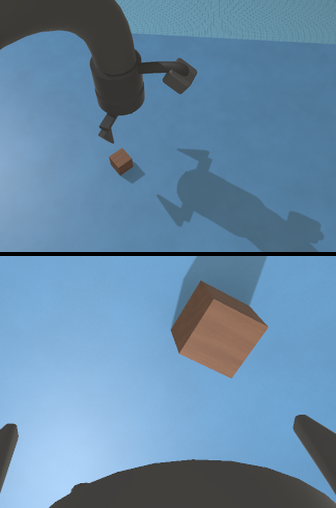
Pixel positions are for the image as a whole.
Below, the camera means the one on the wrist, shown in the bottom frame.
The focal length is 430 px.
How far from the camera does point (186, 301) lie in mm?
198

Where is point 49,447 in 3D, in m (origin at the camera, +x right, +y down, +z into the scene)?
(-0.064, 0.035, 0.227)

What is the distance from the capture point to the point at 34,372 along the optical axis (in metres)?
0.205

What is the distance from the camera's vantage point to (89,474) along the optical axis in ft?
0.786

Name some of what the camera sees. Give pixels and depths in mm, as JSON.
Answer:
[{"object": "cube", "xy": [217, 329], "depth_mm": 178}]

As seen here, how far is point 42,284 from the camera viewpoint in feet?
0.607

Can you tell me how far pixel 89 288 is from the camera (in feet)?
0.620

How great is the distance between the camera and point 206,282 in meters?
0.195

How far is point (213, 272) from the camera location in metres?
0.193

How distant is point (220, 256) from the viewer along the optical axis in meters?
0.190
